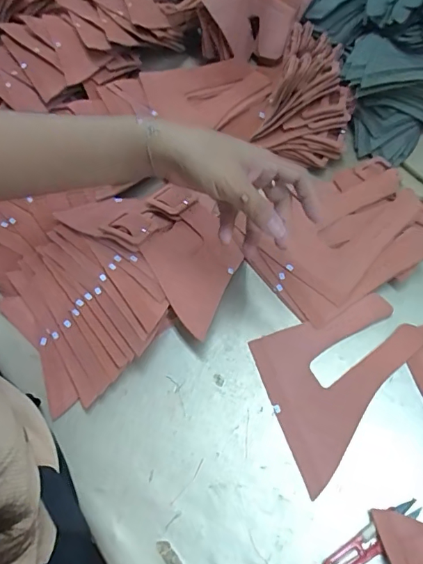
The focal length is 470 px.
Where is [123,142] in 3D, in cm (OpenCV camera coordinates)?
(-6.8, -10.9, 38.0)

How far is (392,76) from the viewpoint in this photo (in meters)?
0.548

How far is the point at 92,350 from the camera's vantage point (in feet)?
1.609

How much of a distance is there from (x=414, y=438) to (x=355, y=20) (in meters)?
0.524

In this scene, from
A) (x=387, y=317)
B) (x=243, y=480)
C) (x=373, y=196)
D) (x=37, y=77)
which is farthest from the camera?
(x=37, y=77)

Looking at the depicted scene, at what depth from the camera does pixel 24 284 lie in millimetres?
540

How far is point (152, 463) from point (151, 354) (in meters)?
0.110

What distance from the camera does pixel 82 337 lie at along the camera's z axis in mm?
500

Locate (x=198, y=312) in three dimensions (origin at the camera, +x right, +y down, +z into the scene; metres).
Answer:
(-0.012, 0.032, 0.474)

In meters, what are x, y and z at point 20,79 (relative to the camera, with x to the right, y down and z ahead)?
(-0.256, -0.274, 0.670)

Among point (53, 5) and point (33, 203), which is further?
point (53, 5)

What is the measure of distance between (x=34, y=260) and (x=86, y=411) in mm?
183

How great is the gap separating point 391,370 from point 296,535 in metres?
0.183

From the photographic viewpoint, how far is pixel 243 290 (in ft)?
1.710

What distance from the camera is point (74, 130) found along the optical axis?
1.267ft

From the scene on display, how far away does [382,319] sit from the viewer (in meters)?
0.482

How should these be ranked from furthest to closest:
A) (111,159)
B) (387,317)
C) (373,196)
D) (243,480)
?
(373,196) > (387,317) > (243,480) > (111,159)

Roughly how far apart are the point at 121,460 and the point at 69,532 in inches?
2.97

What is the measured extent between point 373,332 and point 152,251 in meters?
0.252

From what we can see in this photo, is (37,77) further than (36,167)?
Yes

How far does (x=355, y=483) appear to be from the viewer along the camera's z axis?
0.414 metres

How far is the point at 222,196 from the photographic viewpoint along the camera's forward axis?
1.242ft

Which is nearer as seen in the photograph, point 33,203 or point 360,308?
point 360,308
